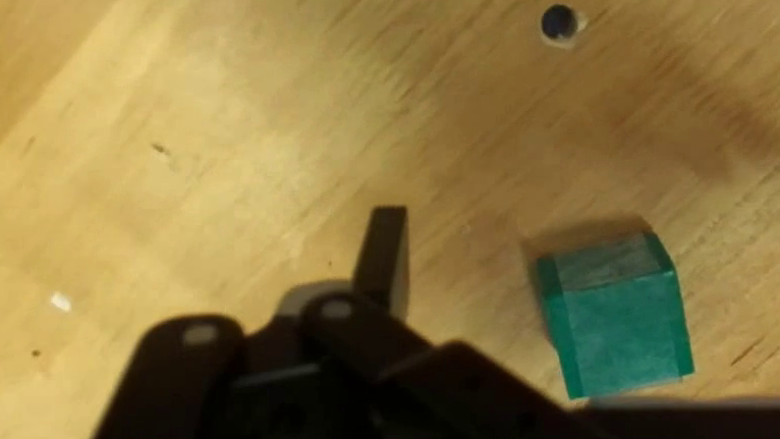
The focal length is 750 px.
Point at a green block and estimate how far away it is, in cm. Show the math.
Position in the image: (607, 283)
Edge pixels: (550, 332), (681, 300)
Span in the image = √((681 − 550)² + (332 − 300)²) = 135 px
Physical span ≈ 3.4 cm
Depth = focal length × physical span / span in the image = 750 × 3.4 / 135 = 18.9 cm
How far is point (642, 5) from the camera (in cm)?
18.9
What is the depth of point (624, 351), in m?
0.191
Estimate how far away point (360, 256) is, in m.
0.131
